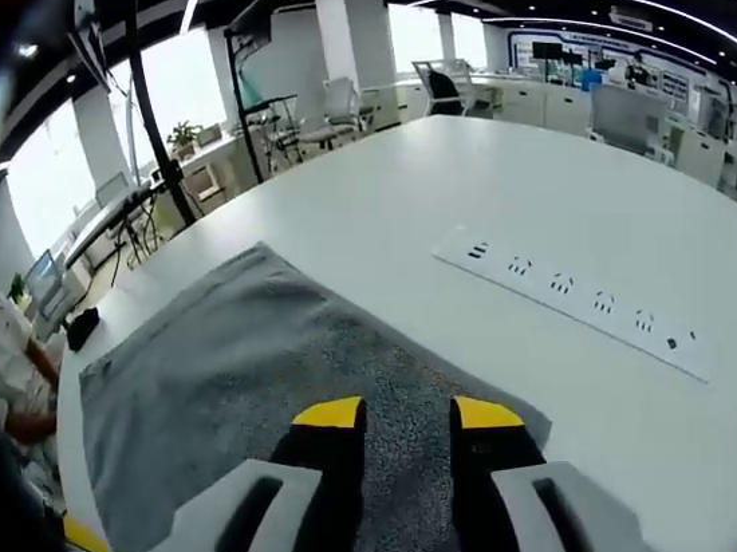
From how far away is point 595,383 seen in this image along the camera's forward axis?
0.129 metres

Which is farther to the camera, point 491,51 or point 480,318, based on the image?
point 491,51

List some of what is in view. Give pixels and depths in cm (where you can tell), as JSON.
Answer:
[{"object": "table", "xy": [493, 189], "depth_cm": 34.0}, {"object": "white power strip", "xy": [580, 296], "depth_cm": 18.2}, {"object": "towel", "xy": [212, 377], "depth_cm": 20.1}, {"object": "seated person", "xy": [4, 363]}]

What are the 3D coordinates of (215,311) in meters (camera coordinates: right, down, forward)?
(-0.162, 0.037, 0.265)

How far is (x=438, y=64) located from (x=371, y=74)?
1.815 metres

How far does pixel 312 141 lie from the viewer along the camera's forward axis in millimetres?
2569

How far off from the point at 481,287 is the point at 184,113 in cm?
452.3

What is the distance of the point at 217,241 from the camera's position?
1.281 ft

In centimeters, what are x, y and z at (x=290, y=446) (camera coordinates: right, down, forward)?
(-2.5, 5.1, 7.1)

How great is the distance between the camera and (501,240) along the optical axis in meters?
0.256

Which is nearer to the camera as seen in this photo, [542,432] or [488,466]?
[488,466]

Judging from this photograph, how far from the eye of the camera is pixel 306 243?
1.062 ft

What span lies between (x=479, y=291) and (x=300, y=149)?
317.4 centimetres

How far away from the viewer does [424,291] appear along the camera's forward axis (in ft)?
0.747

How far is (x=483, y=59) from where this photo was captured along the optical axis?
14.783 ft

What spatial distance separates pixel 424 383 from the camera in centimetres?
16.6

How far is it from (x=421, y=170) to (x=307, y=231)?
210 millimetres
